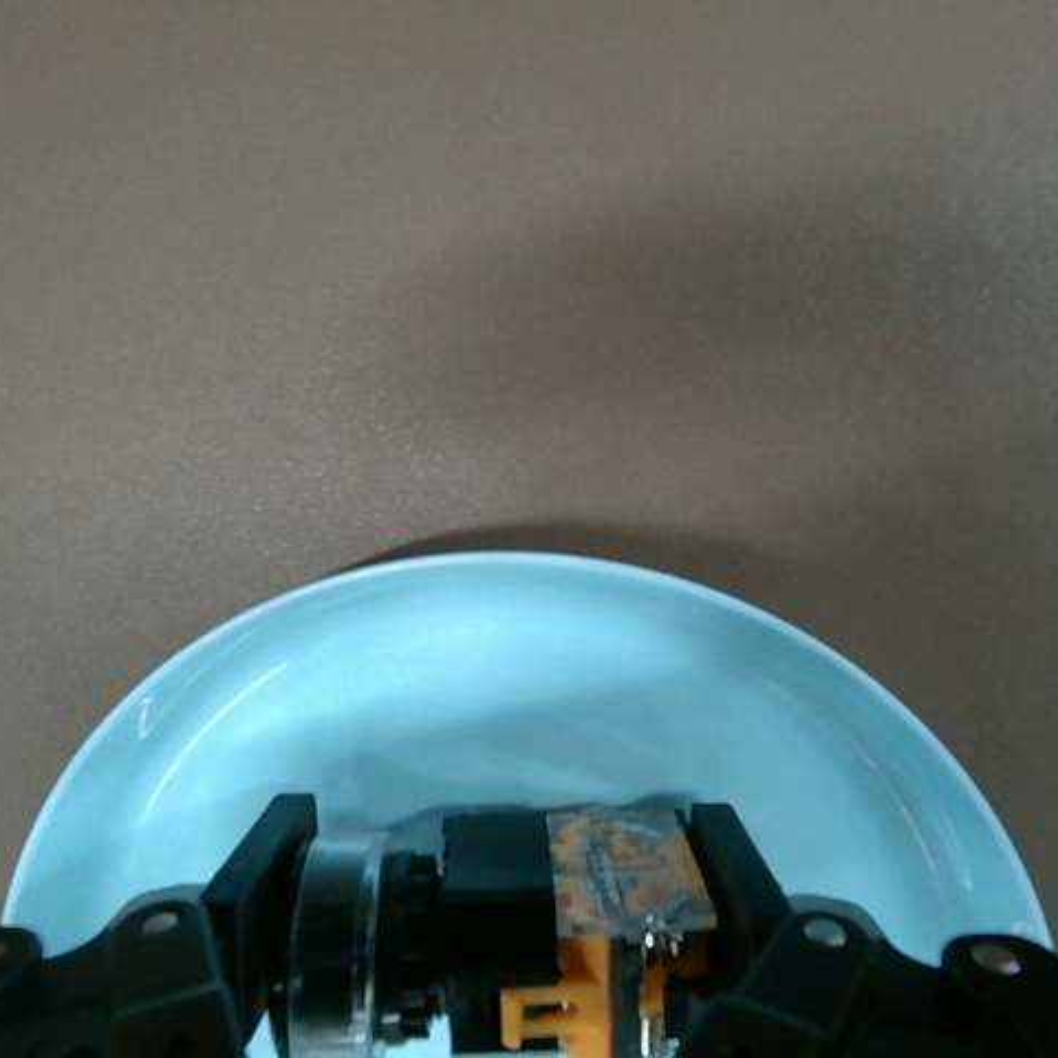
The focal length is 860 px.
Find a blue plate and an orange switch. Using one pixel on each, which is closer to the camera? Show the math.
Blue plate: at (508, 662), depth ≈ 14.4 cm
Orange switch: at (583, 926), depth ≈ 12.1 cm
Compare the depths: 12.1 < 14.4
Closer: orange switch
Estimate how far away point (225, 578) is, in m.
0.155
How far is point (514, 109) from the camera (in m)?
0.140
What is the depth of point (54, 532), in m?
0.155
